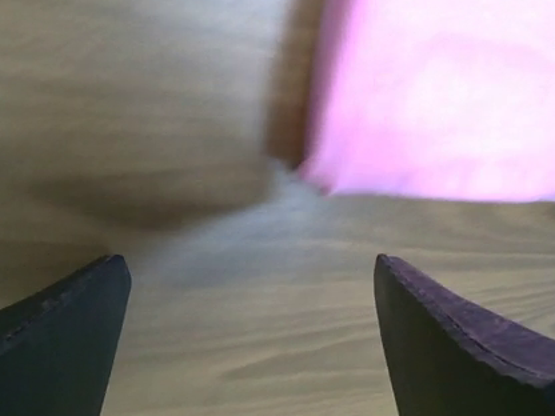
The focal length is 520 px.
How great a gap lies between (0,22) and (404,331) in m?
0.116

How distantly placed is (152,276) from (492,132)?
124mm

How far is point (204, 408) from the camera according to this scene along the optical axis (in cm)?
18.9

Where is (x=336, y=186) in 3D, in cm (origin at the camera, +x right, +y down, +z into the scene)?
(1.8, -0.7, 16.0)

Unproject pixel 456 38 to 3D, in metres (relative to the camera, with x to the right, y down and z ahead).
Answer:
(0.057, -0.054, 0.165)

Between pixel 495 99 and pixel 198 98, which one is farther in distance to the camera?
pixel 495 99

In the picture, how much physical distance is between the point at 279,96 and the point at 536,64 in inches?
3.79

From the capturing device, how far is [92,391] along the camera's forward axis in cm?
11.9

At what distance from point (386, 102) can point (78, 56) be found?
0.088 meters

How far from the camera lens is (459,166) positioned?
0.180 metres

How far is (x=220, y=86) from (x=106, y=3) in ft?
0.120

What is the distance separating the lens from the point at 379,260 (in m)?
0.145

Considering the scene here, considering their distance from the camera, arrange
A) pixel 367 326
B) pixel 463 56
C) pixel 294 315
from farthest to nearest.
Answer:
pixel 367 326
pixel 294 315
pixel 463 56

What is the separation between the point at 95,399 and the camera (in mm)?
122

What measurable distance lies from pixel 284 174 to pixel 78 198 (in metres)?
0.063

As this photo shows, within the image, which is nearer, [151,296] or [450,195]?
[151,296]

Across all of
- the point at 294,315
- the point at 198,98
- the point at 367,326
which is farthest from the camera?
the point at 367,326

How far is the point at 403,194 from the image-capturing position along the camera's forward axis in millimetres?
176

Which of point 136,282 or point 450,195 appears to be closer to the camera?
point 136,282

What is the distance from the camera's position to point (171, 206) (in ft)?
0.503

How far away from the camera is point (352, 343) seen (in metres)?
0.211

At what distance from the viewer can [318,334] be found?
20.0 cm

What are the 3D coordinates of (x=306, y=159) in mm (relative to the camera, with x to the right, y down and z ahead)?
(9, -15, 163)
